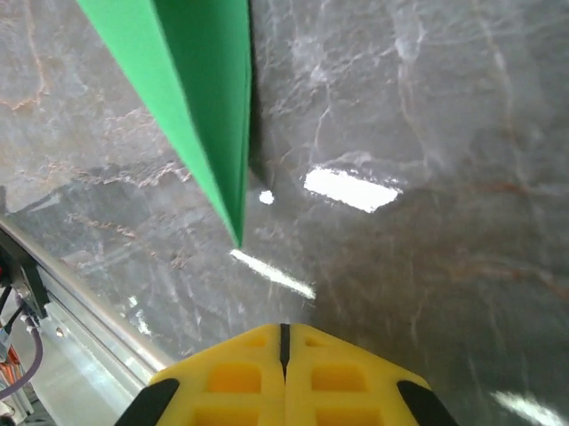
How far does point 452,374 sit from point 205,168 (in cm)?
7.0

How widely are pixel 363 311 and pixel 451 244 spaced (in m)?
0.029

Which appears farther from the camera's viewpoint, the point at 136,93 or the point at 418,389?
the point at 136,93

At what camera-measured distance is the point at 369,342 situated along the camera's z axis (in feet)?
0.279

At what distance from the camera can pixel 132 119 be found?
4.55 inches

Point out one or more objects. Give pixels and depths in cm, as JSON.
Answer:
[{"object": "rail", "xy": [53, 267], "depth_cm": 26.1}, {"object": "paper", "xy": [196, 89], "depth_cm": 7.3}]

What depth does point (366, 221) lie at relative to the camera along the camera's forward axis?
0.240 ft

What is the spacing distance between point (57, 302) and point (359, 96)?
0.335 metres

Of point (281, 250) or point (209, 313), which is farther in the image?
point (209, 313)

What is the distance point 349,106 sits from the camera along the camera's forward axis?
0.217 ft

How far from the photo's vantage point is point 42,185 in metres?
0.206

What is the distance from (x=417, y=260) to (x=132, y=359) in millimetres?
212

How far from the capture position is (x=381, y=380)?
63 millimetres

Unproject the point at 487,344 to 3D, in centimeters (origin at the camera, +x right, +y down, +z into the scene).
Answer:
(3.8, 2.6, 6.6)

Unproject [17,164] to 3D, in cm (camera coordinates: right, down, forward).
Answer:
(-17.5, -2.9, 22.2)

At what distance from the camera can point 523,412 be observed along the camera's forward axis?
0.067 meters

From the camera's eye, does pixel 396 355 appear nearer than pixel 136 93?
Yes

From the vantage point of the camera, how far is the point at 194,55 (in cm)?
7.1
